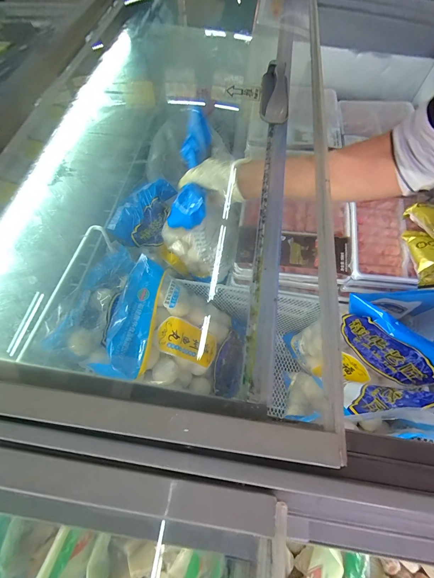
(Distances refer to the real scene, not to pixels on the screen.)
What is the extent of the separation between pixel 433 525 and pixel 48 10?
1.179 metres

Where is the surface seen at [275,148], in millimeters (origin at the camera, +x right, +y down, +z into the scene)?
(75, -182, 335)

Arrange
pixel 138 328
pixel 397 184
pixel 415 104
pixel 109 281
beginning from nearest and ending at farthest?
pixel 397 184
pixel 138 328
pixel 109 281
pixel 415 104

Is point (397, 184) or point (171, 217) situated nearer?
point (397, 184)

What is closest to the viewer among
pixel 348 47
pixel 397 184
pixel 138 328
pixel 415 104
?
pixel 397 184

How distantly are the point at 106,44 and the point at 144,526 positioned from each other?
701 mm

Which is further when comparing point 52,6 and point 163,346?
point 52,6

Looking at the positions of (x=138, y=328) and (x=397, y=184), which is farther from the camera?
(x=138, y=328)

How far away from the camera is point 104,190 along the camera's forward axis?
1.671 feet

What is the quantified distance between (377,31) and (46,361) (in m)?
0.979

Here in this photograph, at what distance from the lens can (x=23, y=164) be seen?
337mm

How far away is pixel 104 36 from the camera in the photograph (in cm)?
47.6

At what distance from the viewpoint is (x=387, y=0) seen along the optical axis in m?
0.592

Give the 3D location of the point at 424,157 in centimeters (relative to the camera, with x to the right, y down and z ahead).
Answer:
(23.3, -14.8, 29.1)

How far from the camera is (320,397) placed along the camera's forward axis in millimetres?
510

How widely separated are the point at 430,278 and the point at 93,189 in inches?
22.62

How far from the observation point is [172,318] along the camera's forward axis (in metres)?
0.497

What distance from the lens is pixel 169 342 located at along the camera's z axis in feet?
1.580

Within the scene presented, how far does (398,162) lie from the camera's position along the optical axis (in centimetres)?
31.7

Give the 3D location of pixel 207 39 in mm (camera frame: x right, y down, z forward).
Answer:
(-62, -1725, 1791)

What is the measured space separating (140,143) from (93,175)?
0.638ft

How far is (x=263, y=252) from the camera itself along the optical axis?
269 millimetres

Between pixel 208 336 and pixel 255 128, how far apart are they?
0.484 m
